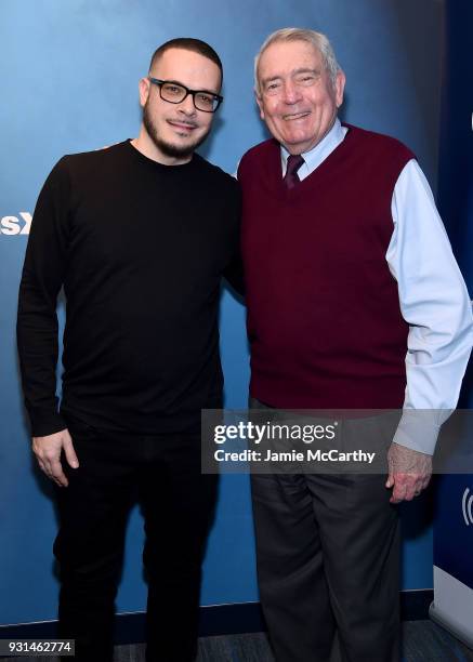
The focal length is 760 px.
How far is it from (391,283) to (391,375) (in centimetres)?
23

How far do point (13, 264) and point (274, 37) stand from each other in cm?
104

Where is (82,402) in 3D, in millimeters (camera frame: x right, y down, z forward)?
(-406, 190, 2016)

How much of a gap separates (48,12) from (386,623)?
1.98 m

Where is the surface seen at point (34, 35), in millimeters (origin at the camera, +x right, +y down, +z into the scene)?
(-603, -883, 2273)

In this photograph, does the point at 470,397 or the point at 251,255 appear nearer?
the point at 251,255

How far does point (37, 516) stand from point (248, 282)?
1.10 m

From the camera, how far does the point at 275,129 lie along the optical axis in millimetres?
1992

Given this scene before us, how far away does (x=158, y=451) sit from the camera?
2.03m

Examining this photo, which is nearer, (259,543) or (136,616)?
(259,543)

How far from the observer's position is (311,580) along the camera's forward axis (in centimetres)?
213

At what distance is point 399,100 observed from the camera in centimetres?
254

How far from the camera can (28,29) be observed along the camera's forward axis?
7.45 ft

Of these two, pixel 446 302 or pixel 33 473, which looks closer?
pixel 446 302

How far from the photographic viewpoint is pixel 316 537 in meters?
2.11

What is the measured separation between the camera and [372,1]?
2.47 metres

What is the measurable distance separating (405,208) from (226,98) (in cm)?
87

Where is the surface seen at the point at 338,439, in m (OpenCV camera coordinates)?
(0.26, 0.28, 1.94)

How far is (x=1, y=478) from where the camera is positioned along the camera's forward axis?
2455mm

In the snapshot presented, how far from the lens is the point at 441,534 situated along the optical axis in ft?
8.54

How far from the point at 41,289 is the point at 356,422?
0.88 m
